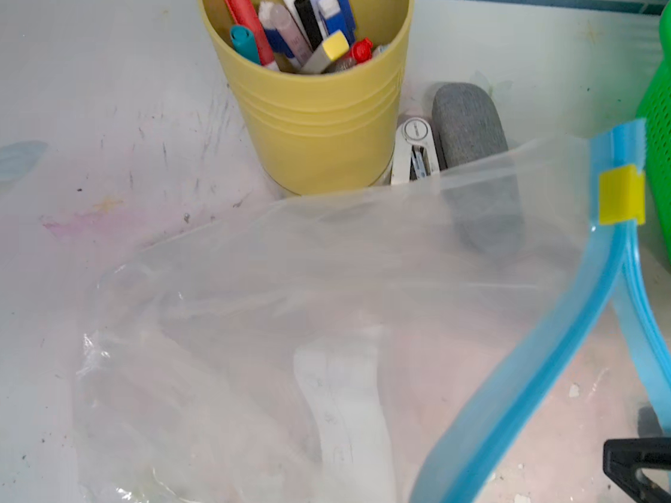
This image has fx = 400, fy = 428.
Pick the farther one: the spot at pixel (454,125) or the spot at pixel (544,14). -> Looks like the spot at pixel (544,14).
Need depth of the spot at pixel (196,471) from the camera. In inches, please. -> Roughly 11.2 inches.
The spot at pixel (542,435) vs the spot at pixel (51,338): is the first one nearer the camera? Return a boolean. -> True
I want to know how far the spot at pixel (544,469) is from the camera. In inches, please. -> 10.8 inches from the camera.
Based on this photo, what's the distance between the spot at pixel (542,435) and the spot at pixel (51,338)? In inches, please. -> Somewhere around 15.1 inches.
